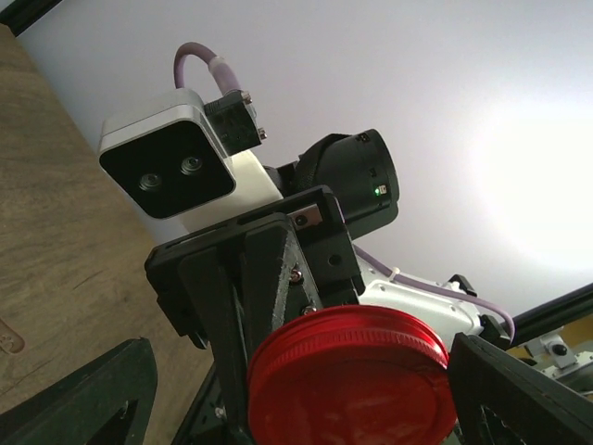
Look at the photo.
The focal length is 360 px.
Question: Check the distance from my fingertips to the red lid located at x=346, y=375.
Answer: 0.013 metres

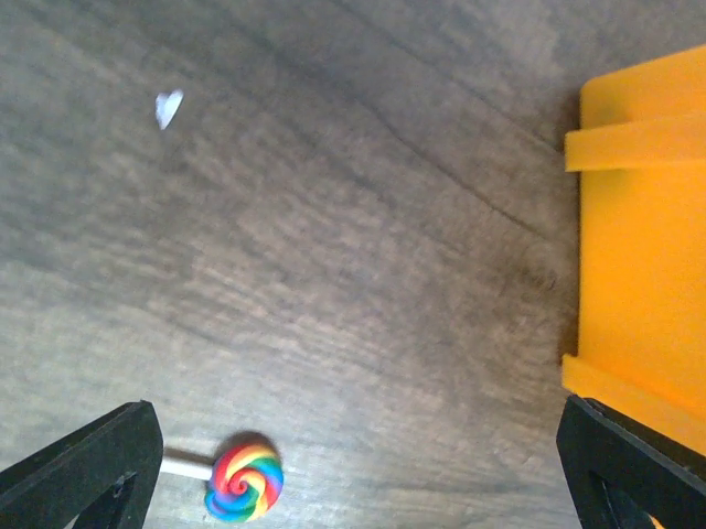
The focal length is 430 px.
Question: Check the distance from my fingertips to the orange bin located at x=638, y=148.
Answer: 0.121 metres

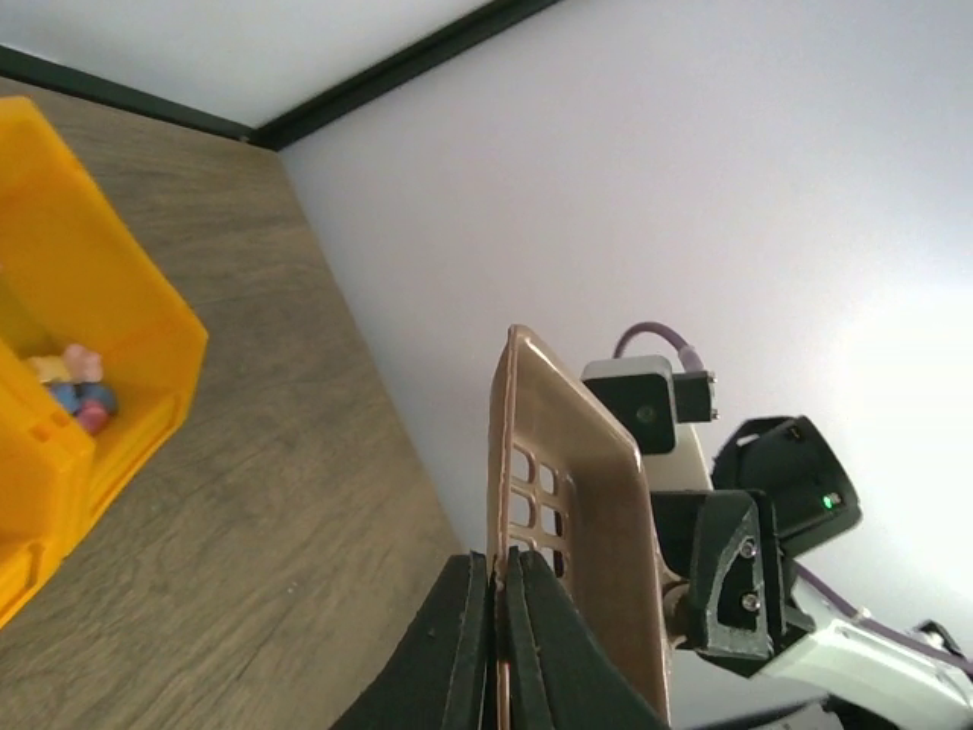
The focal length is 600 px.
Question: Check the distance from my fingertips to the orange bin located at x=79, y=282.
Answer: 0.327 metres

